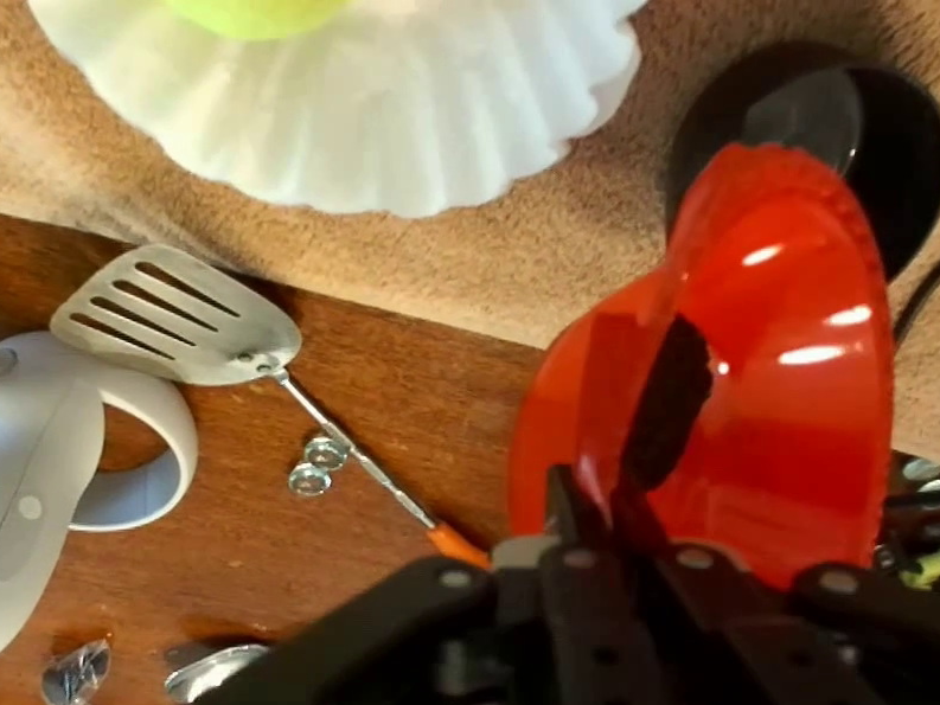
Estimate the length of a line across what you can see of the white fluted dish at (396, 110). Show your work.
Real size ≈ 12.8 cm
Edges: (113, 108), (616, 108)
Apparent size = 616 − 113 = 503 px
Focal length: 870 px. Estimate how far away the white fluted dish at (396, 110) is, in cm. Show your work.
Distance = focal length × real size / apparent size = 870 × 12.8 / 503 = 22.1 cm
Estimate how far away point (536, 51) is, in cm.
22.3
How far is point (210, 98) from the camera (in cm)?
23.2
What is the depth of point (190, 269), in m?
0.280
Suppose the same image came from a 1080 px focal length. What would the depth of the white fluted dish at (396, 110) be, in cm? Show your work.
Distance = focal length × real size / apparent size = 1080 × 12.8 / 503 = 27.5 cm
